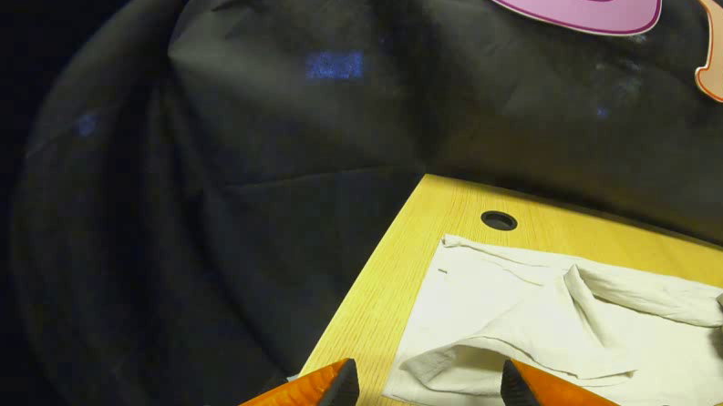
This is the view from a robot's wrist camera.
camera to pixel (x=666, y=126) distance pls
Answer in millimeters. 78 mm
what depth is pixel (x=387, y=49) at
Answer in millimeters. 124 mm
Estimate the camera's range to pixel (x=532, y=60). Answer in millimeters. 99 mm
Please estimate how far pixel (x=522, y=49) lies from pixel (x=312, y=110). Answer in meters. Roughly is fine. 0.11 m
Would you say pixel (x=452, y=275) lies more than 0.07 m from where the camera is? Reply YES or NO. YES
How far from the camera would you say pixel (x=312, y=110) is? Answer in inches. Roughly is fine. 6 in
